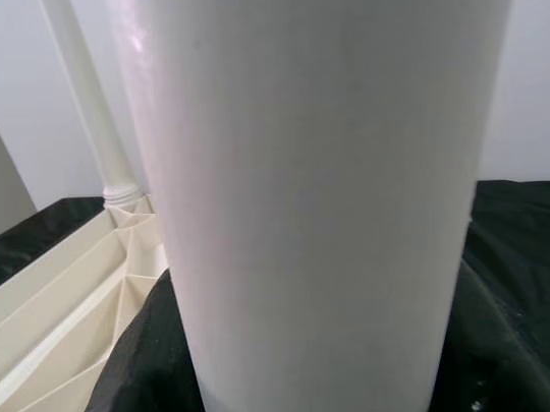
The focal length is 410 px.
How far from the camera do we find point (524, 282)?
0.400 metres

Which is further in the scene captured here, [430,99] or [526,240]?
[526,240]

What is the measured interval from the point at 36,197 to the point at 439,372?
80.7cm

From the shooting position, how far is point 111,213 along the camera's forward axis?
49.9 centimetres

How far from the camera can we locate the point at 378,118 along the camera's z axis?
1.73 inches

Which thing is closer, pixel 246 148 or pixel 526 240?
pixel 246 148

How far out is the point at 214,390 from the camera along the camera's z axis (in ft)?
0.186

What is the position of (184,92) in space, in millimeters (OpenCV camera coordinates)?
(-10, -12, 44)

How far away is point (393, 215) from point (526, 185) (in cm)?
44.6

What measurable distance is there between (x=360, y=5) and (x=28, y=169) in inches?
31.58

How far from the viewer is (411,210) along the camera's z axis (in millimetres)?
50

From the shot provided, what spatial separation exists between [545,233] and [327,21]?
0.468 metres

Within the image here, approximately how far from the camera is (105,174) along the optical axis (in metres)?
0.485

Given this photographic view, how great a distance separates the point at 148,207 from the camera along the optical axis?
0.532 metres

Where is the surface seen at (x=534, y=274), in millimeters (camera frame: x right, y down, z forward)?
(253, 67, 402)

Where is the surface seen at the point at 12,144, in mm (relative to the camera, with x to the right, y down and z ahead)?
(-454, -106, 696)

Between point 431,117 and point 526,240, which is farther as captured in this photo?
point 526,240

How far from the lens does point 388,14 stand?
40 mm

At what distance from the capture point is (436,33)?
4.2 cm
